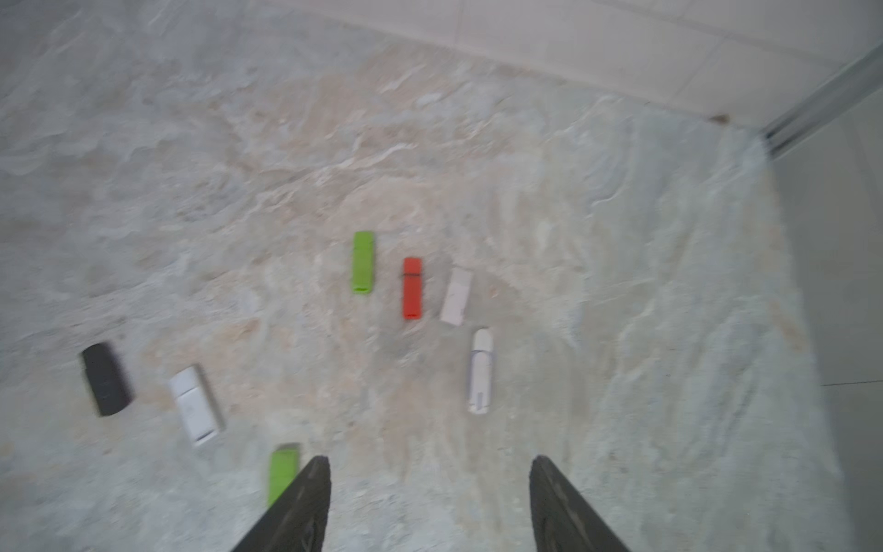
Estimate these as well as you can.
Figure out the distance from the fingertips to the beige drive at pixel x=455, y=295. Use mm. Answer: ~201 mm
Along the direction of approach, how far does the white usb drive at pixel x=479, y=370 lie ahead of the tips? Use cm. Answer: ~15 cm
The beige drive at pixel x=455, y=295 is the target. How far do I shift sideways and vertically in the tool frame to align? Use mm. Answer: 23 mm right / 45 mm down
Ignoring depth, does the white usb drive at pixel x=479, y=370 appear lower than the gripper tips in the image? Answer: no
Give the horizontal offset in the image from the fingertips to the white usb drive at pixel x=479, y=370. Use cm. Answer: 4 cm right
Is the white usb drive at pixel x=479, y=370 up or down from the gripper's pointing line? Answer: down
